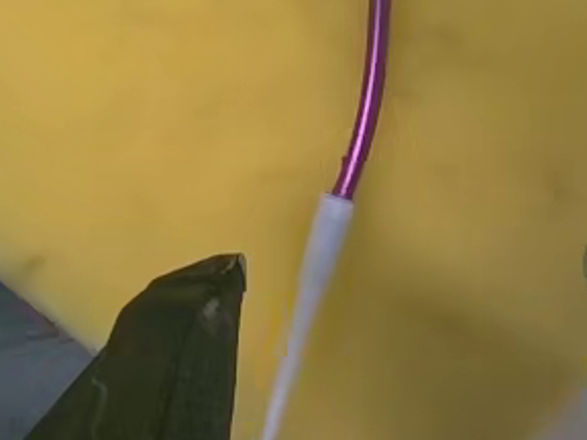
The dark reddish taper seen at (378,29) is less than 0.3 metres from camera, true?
Yes.
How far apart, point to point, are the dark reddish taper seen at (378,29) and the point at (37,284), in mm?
73 millimetres.
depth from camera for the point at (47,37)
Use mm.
132 millimetres.
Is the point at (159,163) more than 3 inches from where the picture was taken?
Yes.
